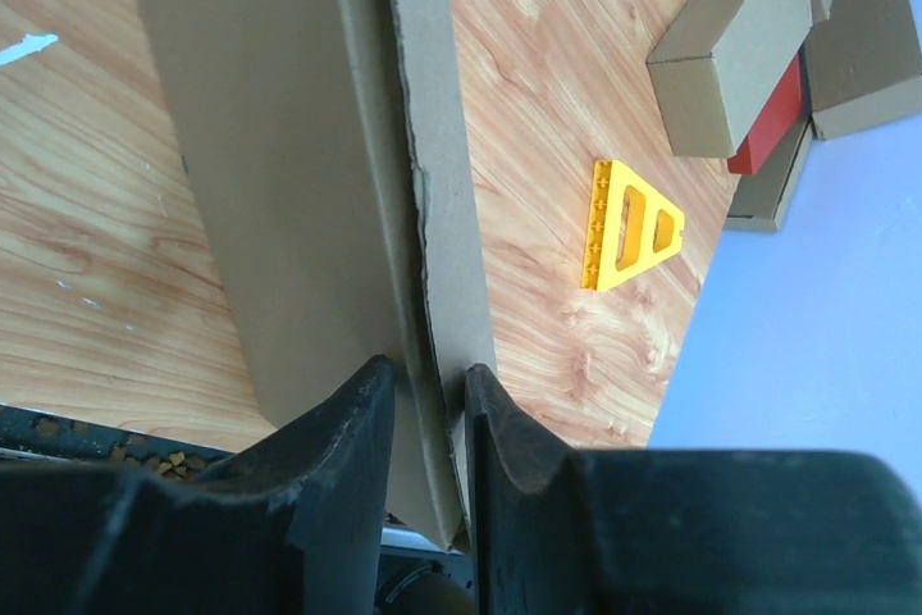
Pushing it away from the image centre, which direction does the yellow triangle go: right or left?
Right.

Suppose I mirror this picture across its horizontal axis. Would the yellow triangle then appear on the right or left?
Right.

